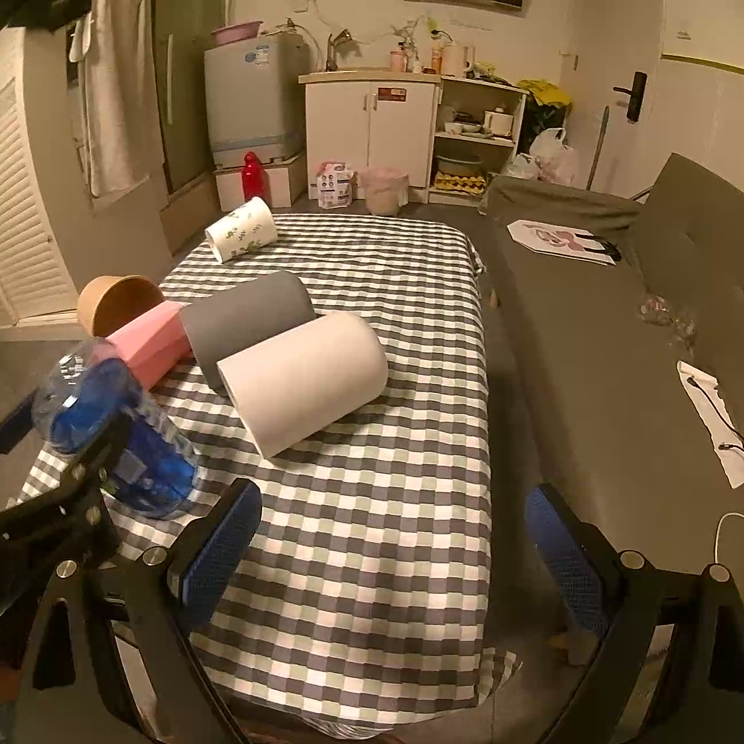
**Question:** Which way should the camera pan to bring the grey cylindrical cup at [252, 311] to the centre of the view, left or right?
**Answer:** Left

**Question:** Sorting detections by x descending, would the grey cylindrical cup at [252, 311] come before or after an object sitting exactly at the image centre?
**Answer:** After

